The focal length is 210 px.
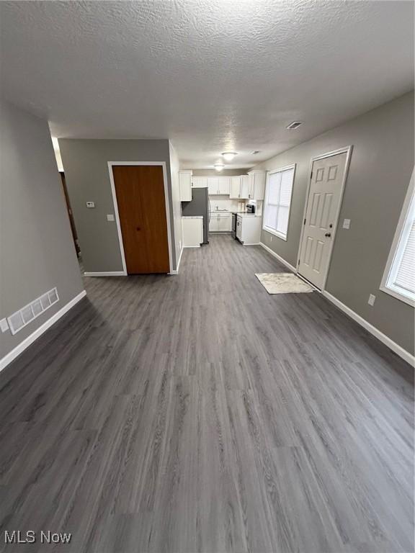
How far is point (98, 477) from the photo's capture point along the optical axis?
122cm

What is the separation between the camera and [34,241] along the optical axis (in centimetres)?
245

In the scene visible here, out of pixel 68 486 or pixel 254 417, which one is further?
pixel 254 417

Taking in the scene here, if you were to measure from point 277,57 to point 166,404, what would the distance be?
2.71 metres

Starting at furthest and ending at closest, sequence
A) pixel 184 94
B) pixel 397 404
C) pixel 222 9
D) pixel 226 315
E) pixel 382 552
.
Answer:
pixel 226 315
pixel 184 94
pixel 397 404
pixel 222 9
pixel 382 552

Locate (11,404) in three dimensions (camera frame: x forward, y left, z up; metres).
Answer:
(1.67, 1.54, -1.01)

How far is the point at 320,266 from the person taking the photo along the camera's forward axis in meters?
3.55

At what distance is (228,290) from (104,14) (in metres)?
3.15

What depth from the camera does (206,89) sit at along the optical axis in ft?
6.46

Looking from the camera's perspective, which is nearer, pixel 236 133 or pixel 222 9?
pixel 222 9

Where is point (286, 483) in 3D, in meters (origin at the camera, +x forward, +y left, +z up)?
(1.19, -0.44, -1.17)

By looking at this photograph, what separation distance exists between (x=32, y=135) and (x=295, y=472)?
13.1 ft

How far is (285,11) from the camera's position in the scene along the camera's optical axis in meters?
1.15

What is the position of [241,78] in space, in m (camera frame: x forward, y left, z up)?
(1.78, -0.29, 1.67)

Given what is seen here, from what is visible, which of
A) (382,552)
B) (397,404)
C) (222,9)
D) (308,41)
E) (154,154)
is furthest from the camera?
(154,154)

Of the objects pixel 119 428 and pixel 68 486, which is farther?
pixel 119 428

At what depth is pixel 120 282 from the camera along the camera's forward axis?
159 inches

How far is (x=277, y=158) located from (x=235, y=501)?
6.07 meters

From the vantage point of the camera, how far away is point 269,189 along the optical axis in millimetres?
5980

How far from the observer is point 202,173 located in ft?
26.7

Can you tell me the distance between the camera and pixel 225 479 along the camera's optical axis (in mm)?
1206

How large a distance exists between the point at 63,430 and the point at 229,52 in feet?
9.42

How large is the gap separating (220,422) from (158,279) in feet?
9.92
